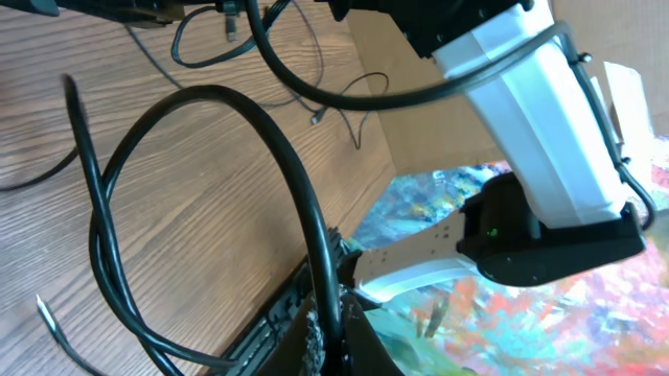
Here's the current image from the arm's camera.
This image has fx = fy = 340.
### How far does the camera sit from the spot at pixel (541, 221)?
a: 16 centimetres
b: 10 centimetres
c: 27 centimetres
c

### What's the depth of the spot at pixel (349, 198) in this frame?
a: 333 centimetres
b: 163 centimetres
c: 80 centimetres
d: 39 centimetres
c

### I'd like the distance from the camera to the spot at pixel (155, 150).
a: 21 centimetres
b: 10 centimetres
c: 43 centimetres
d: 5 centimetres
c

